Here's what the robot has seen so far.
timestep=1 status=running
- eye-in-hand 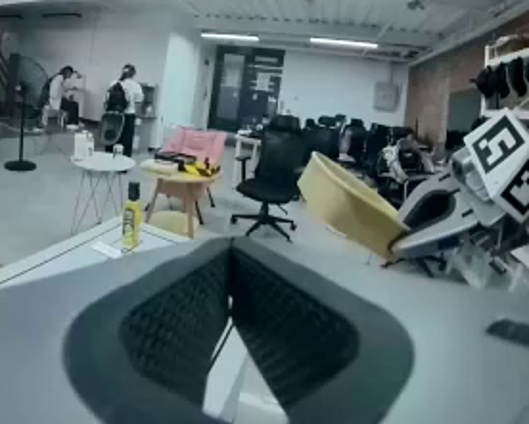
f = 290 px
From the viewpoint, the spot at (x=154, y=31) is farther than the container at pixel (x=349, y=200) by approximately 3.71 m.
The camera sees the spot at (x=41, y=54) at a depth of 4.16 m.
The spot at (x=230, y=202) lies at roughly 3.55 m from the camera.
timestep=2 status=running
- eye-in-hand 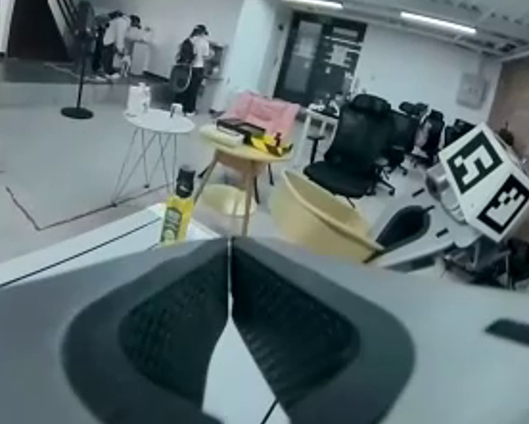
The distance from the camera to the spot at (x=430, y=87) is 4.52 m.
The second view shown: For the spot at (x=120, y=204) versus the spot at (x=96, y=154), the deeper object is the spot at (x=96, y=154).
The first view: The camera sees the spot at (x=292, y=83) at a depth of 4.88 m.
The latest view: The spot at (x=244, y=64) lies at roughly 4.50 m from the camera.
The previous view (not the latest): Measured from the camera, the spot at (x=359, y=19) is 4.06 m away.
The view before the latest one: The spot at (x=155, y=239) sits 0.97 m from the camera.
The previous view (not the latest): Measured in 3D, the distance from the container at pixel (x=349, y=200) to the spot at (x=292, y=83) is 5.11 m.
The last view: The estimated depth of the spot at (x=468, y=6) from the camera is 3.29 m.
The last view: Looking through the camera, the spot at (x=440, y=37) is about 4.04 m away.
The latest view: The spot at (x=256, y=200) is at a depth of 2.65 m.
